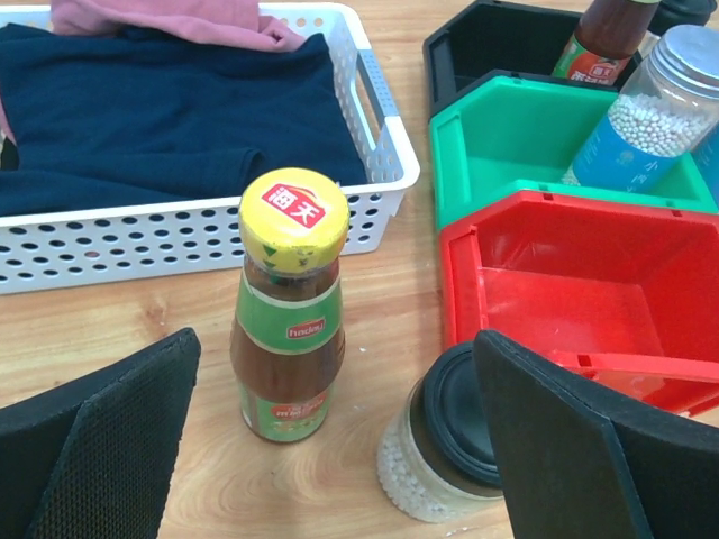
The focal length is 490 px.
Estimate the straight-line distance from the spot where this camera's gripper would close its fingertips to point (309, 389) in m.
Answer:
0.071

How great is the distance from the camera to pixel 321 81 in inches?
15.27

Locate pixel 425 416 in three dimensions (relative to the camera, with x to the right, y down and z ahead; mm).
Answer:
(27, 60, 200)

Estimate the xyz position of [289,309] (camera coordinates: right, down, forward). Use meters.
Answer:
(-0.024, 0.013, 0.161)

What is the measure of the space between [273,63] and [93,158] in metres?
0.168

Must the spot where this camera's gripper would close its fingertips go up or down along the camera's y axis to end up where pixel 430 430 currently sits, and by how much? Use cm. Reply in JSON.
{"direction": "down", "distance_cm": 4.5}

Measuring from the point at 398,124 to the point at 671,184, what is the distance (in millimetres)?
208

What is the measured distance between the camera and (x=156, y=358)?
112mm

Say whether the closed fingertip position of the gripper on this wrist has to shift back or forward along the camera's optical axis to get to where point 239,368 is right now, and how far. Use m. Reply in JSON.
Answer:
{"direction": "forward", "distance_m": 0.056}

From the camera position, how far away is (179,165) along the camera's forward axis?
277 mm

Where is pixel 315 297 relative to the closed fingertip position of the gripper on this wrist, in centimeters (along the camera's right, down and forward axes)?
(-0.7, -1.1, 1.2)

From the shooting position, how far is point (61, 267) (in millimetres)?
295

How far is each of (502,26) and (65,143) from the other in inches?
15.54

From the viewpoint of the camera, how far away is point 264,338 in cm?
17.6

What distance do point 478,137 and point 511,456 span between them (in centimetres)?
35.0

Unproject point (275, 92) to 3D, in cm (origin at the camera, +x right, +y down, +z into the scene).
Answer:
(-6.5, -13.7, 37.3)

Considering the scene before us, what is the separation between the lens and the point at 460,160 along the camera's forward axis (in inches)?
14.82

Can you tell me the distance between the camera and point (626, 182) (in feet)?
1.175

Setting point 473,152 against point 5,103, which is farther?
point 473,152

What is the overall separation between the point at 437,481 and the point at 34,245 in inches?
10.11

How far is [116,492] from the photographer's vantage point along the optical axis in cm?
9.1

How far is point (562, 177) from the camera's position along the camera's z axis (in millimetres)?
447

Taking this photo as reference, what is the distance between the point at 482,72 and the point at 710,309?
1.022ft

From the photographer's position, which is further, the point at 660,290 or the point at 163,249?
the point at 660,290

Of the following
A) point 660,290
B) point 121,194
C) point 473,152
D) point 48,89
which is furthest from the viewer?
point 473,152

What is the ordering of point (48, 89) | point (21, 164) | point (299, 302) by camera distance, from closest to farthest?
point (299, 302) → point (21, 164) → point (48, 89)

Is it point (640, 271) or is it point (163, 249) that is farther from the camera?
point (640, 271)
